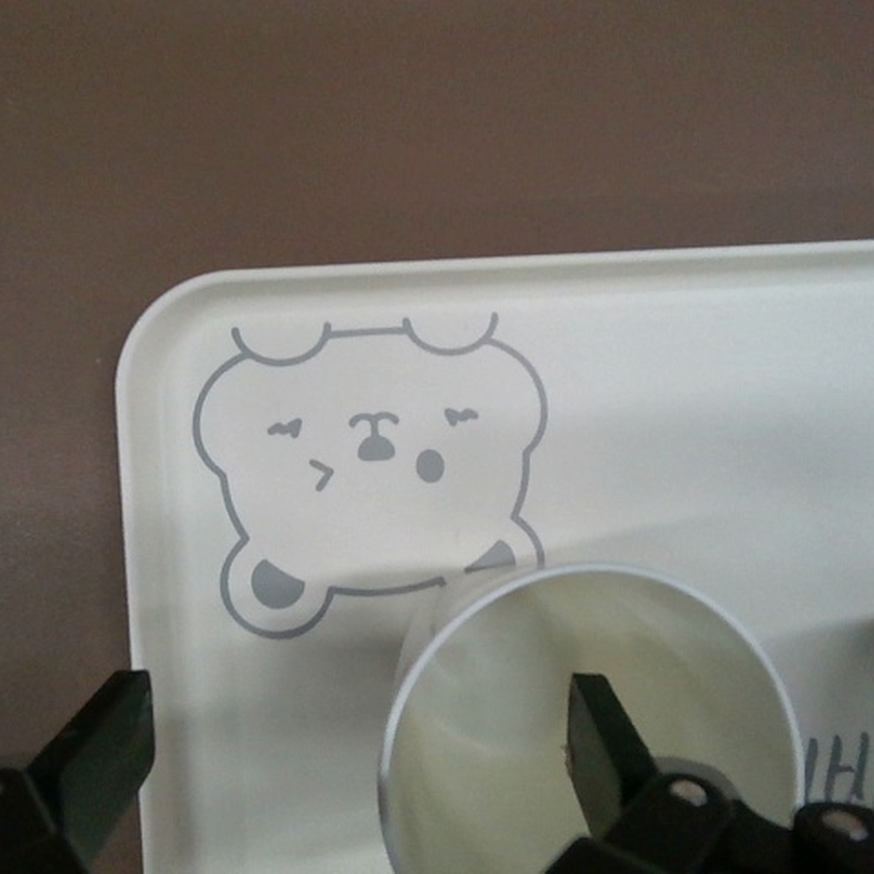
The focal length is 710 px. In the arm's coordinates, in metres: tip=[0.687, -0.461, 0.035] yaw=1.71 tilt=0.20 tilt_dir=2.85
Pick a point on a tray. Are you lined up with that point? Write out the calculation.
Tray: at (691, 365)
Spot straight below the gripper: (358, 673)
Error right in the image ≈ 0.103 m
Error up in the image ≈ 0.089 m
Image right, in the arm's axes = (cos(yaw), sin(yaw)) = (cos(1.71), sin(1.71)) = (-0.139, 0.990)
Image up, in the arm's axes = (-sin(yaw), cos(yaw)) = (-0.990, -0.139)
Move = error right × image right + error up × image up = 0.103 × (-0.139, 0.990) + 0.089 × (-0.990, -0.139) = (-0.102, 0.090) m
New position = tip + move = (0.687, -0.461) + (-0.102, 0.090) = (0.585, -0.371) m
Length of the move = √((-0.102)² + 0.090²) = 0.136 m
Lined up (within 0.02 m)? 0.136 ≥ 0.02, so no
